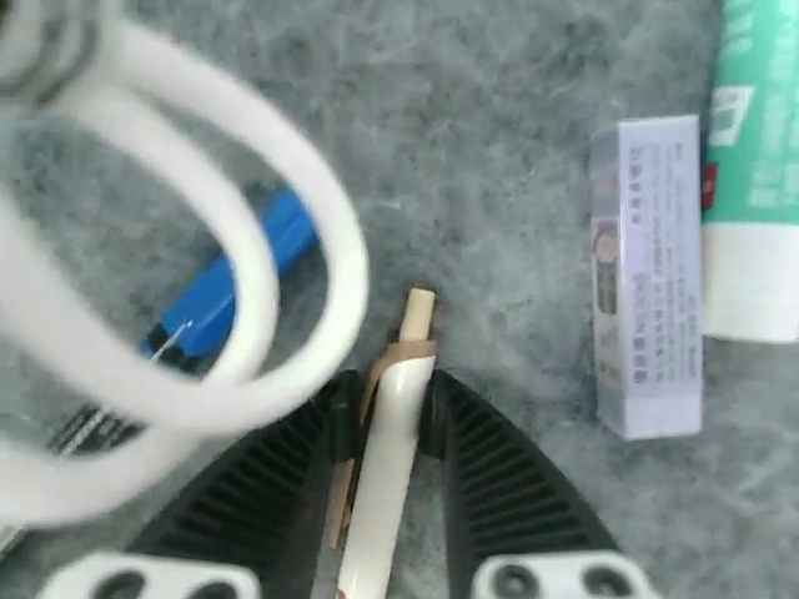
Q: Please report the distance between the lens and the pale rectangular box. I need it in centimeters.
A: 12.0
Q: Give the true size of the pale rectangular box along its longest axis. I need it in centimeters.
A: 6.9
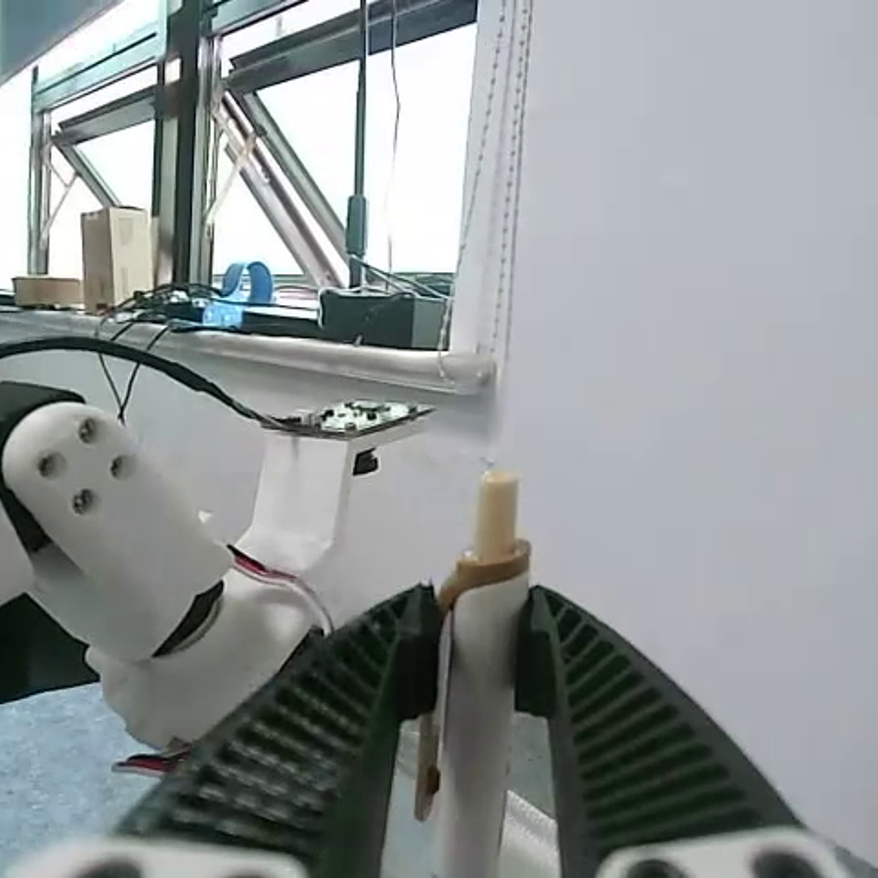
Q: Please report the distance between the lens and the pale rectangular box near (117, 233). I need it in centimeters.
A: 132.1
